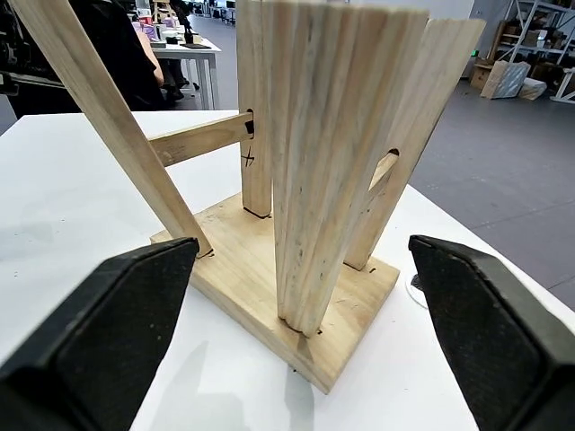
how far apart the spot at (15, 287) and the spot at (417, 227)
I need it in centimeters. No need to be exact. Close to 47 centimeters.
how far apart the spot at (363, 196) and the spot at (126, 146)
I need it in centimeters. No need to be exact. Close to 15 centimeters.
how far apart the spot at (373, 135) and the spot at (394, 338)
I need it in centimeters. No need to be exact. Close to 22 centimeters.
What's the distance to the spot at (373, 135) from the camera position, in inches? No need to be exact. 4 inches.
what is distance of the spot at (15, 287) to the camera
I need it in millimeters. I'd estimate 265 millimeters.
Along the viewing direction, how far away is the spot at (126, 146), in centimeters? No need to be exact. It's about 17 centimeters away.
